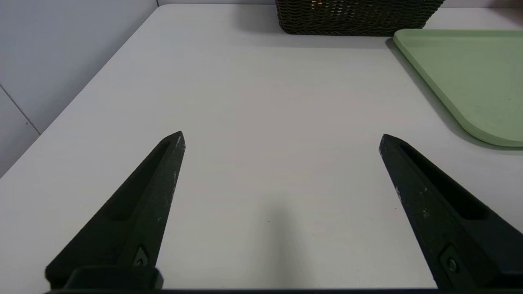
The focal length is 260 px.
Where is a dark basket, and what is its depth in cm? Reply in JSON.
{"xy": [355, 18], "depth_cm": 41.0}
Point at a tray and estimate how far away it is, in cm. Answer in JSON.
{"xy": [469, 74], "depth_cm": 34.7}
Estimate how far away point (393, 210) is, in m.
0.201
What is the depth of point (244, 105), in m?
0.298
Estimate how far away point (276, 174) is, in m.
0.226
